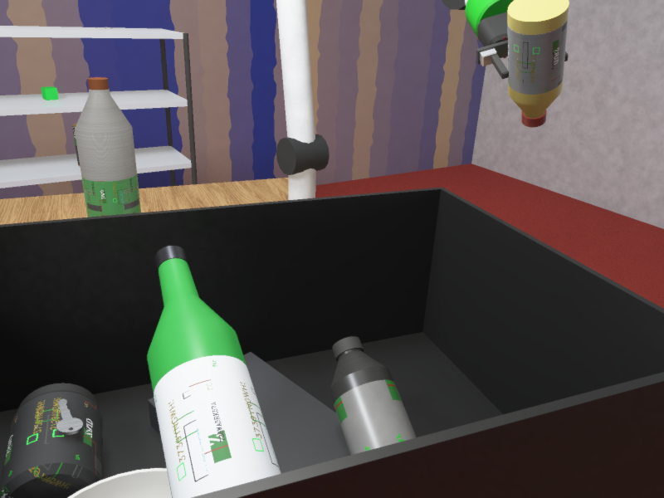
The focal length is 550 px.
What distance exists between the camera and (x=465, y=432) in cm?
29.9

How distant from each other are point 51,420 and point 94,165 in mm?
504

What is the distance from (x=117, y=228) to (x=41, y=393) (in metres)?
0.176

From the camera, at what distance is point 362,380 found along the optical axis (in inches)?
20.20

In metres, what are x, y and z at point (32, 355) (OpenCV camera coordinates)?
(-0.326, 0.116, 0.597)

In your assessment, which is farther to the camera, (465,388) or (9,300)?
(465,388)

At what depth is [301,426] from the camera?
556mm

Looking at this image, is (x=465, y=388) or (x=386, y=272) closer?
(x=465, y=388)

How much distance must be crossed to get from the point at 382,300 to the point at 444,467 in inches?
17.61

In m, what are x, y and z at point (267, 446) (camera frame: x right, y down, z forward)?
(-0.046, 0.142, 0.392)

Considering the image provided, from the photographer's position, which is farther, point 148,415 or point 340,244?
point 340,244

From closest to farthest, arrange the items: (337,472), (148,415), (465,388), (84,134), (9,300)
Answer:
1. (337,472)
2. (9,300)
3. (148,415)
4. (465,388)
5. (84,134)

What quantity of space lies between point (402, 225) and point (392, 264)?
0.182 ft

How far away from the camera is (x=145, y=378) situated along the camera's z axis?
2.163 ft

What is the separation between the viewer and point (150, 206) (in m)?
1.242

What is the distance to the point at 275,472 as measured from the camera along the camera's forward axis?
379mm

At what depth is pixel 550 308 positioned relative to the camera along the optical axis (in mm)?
547

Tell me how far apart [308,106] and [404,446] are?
0.856 meters

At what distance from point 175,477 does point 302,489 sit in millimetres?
144

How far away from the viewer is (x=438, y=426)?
0.617 metres

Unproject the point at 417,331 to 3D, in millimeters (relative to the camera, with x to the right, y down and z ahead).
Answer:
(124, 120, 793)

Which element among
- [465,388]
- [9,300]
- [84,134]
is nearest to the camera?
[9,300]

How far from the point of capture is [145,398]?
0.639 metres
